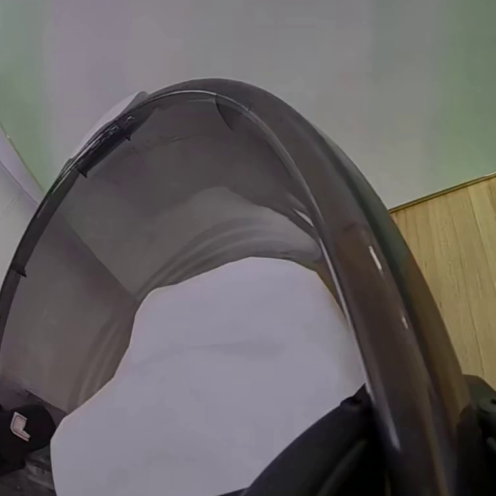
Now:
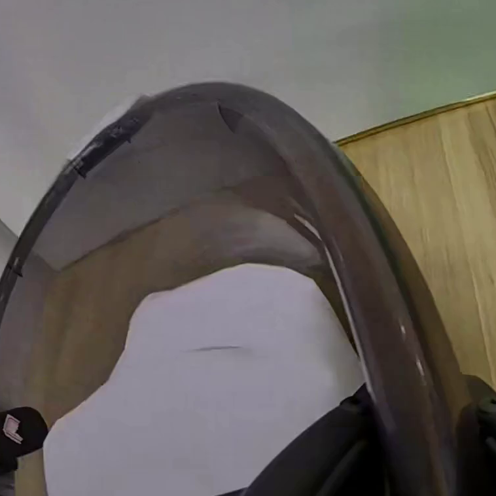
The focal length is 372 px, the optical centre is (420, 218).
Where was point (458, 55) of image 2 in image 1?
[480, 146]
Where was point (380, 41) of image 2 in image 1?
[429, 139]
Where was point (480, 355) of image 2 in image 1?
out of view
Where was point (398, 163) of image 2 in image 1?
[442, 219]
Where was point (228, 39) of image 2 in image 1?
[328, 136]
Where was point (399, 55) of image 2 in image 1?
[441, 148]
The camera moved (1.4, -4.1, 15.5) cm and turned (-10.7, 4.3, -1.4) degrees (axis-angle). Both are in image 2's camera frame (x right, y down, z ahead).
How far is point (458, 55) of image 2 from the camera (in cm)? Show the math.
In image 1: (480, 146)
Lens distortion: too large to triangulate
Estimated depth ≈ 29.4 cm
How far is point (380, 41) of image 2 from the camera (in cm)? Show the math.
In image 1: (429, 139)
Lens distortion: too large to triangulate
Estimated depth ≈ 27.8 cm
